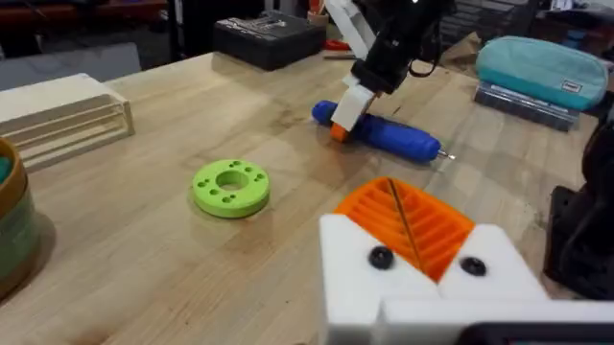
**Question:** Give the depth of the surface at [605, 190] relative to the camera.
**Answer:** 33.5 cm

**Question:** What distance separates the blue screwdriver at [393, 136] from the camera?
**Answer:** 51.5 cm

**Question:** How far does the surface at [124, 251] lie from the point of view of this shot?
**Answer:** 33.4 cm

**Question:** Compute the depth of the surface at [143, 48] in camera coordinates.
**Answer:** 293.3 cm

